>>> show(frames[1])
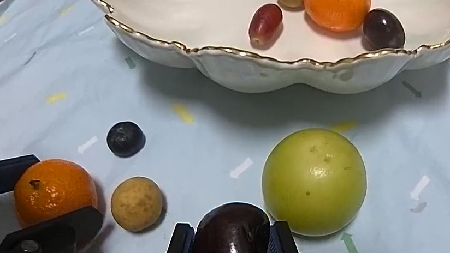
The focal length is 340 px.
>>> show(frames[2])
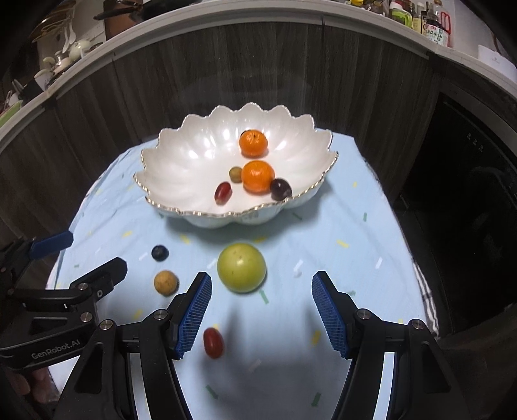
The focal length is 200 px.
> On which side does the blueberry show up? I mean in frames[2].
left
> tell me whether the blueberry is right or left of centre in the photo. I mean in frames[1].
left
